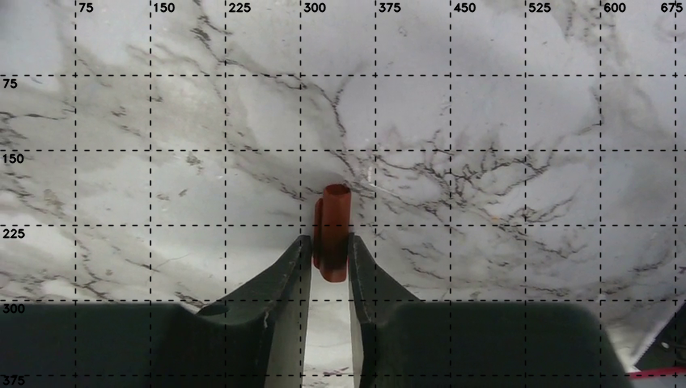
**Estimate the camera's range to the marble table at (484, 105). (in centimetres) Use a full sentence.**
The distance from the camera to the marble table at (484, 105) is 13.3 centimeters.

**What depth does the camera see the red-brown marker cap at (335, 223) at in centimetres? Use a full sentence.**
The picture puts the red-brown marker cap at (335, 223) at a depth of 14.1 centimeters.

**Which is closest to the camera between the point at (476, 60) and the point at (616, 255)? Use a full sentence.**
Of the point at (476, 60) and the point at (616, 255), the one in front from the camera's view is the point at (476, 60).

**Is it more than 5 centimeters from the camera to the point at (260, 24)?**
yes

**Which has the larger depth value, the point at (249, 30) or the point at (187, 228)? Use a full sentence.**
Of the point at (249, 30) and the point at (187, 228), the one farther from the camera is the point at (187, 228).

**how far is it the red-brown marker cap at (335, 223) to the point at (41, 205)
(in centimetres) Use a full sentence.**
The Euclidean distance from the red-brown marker cap at (335, 223) to the point at (41, 205) measures 11.0 centimeters.

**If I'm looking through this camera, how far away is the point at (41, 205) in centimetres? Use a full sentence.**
From the viewpoint of this photo, the point at (41, 205) is 12.9 centimeters away.

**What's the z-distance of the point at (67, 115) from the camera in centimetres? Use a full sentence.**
The point at (67, 115) lies at roughly 11.6 centimeters from the camera.

